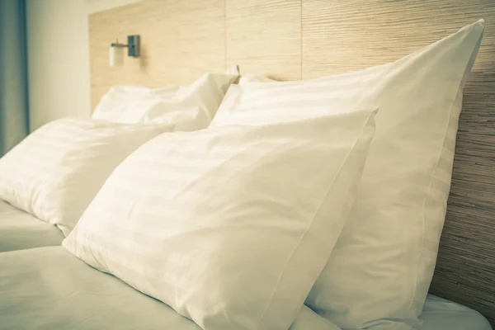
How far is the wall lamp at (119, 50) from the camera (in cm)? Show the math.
Edge pixels: (139, 35), (110, 65)
Physical span: about 21.8 cm
Apparent span = sqrt((139 - 110)^2 + (65 - 35)^2) = 42 px
Focal length: about 440 px
Distance from the camera = focal length * physical span / apparent span = 440 * 21.8 / 42 = 228.4 cm
